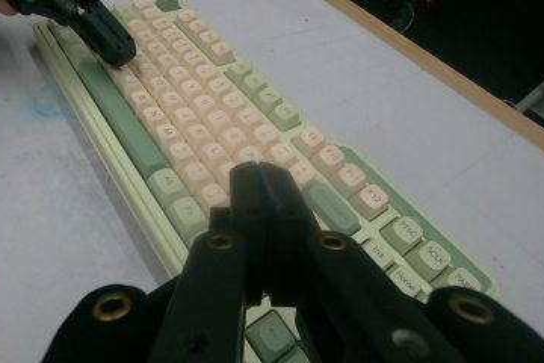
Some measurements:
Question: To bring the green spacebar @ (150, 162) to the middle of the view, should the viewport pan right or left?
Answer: left

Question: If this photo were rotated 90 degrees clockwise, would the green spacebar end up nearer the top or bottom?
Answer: top

